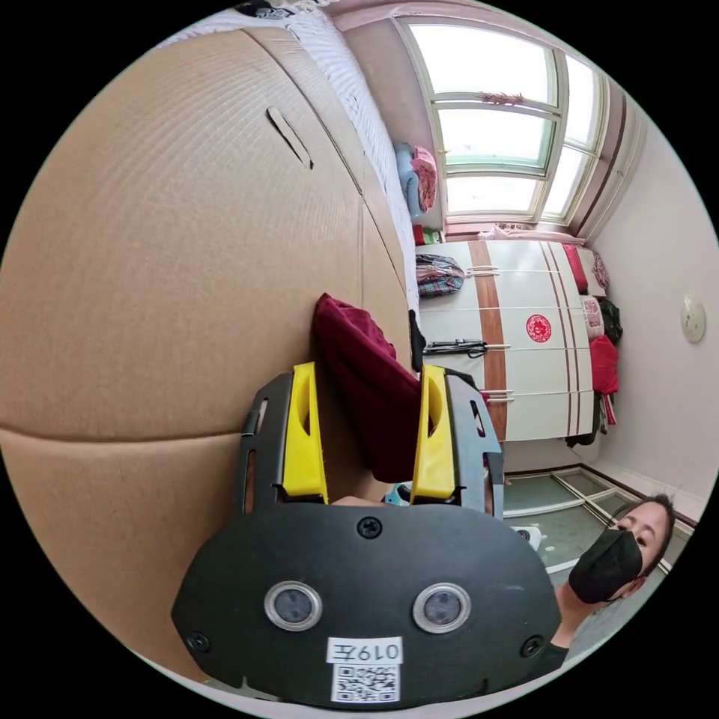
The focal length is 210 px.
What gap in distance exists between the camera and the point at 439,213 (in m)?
3.605

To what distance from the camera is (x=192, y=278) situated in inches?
6.66

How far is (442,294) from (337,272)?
3.691 metres

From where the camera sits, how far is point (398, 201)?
75.92 inches

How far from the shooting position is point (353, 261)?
2.016 ft

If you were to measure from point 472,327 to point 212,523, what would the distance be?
4.080m

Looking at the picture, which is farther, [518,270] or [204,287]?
[518,270]

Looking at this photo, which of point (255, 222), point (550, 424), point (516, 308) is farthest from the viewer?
point (516, 308)

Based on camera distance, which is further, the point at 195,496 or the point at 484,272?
the point at 484,272

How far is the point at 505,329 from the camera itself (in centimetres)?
327.8

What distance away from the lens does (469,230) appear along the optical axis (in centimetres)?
404.5

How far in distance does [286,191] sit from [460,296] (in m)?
4.046

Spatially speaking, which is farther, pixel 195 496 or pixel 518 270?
pixel 518 270

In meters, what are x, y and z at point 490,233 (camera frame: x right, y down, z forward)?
(2.900, -3.048, 3.792)

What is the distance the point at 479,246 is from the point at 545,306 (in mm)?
1851

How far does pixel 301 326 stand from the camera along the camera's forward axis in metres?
0.363

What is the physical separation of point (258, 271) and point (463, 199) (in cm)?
545.8

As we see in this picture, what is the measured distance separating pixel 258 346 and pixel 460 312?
4011 millimetres

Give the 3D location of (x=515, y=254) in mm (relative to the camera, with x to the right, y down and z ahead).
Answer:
(3156, -2322, 3369)

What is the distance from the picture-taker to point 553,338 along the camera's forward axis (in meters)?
2.852

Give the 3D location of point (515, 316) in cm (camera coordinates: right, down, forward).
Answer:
(277.5, -90.5, 323.3)

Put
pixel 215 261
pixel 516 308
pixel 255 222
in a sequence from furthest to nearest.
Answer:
1. pixel 516 308
2. pixel 255 222
3. pixel 215 261

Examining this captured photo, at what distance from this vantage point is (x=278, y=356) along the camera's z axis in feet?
1.005
